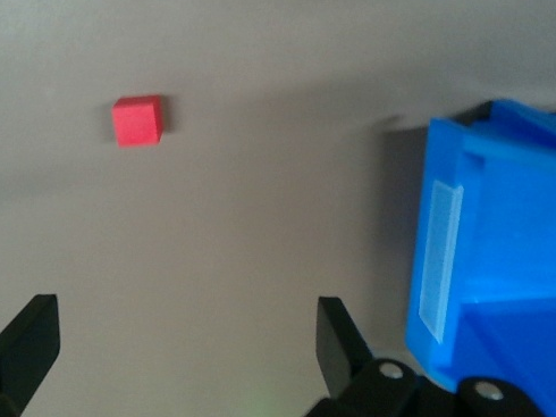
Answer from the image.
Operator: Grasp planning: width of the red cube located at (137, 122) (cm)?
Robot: 4.2 cm
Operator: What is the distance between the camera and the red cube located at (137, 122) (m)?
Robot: 0.364 m
